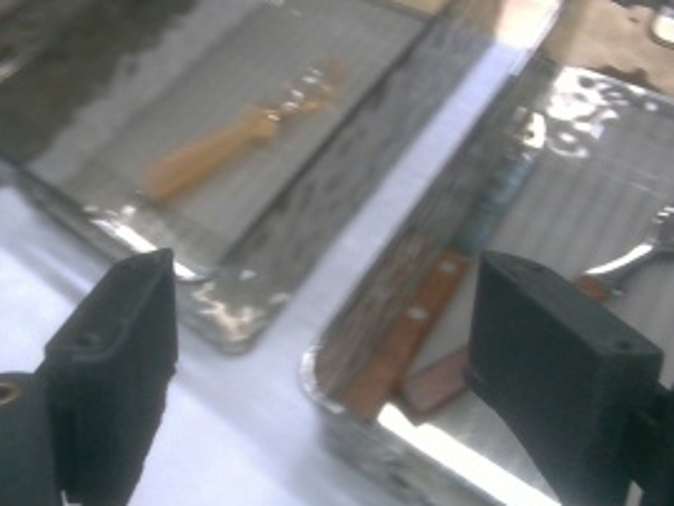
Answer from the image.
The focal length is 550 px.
Going straight from the wooden-handled knife near [407, 326] to the wooden-handled utensil near [229, 149] covers 13.5 cm.
Going straight from the point at [404, 31] to the point at [296, 281] covers 19.1 cm.
Going straight from the point at [191, 71] to the point at [512, 412] covers 30.5 cm.
Going straight from the point at [231, 472] to the point at [119, 329] covers 17.1 cm.
The depth of the wooden-handled knife near [407, 326] is 23.8 cm.
The estimated depth of the wooden-handled utensil near [229, 149] from the camera is 29.1 cm.
